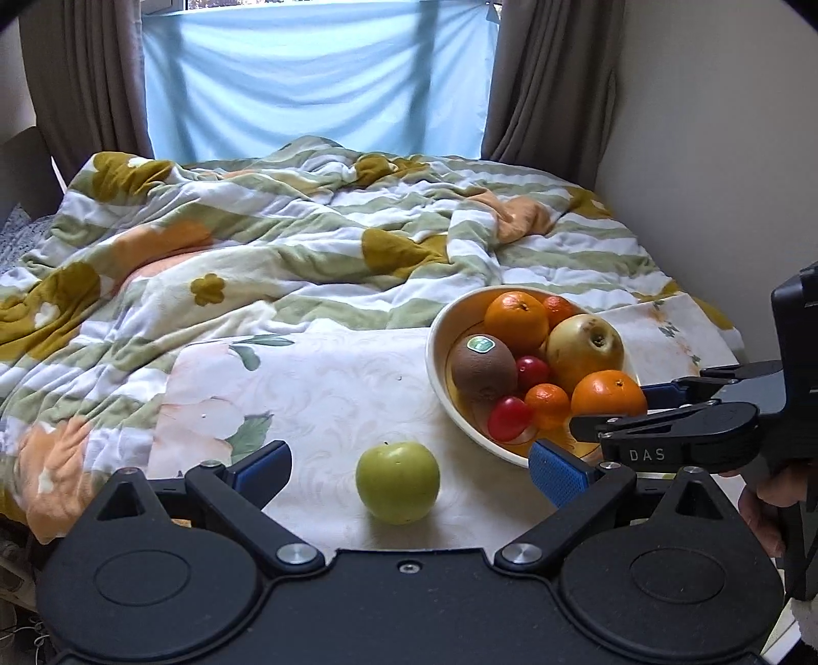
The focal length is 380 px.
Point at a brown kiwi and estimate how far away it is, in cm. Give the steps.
Position in the image: (484, 370)
Edge pixels: (478, 335), (488, 400)
Span in pixels = sqrt((488 - 478)^2 + (400 - 335)^2) = 66 px
Actual span ≈ 5.1 cm
Depth = focal length * actual span / span in pixels = 380 * 5.1 / 66 = 29.4 cm
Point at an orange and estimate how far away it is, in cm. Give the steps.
Position in the image: (515, 317)
Edge pixels: (493, 300), (542, 342)
Span in pixels = sqrt((542 - 493)^2 + (342 - 300)^2) = 65 px
Actual span ≈ 5.5 cm
Depth = focal length * actual span / span in pixels = 380 * 5.5 / 65 = 32.2 cm
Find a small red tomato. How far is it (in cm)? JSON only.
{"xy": [509, 416], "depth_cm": 26.9}
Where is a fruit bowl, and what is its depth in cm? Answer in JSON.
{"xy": [458, 319], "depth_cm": 34.4}
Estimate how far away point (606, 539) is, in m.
0.060
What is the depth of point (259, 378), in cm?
31.0
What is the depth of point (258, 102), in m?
1.077
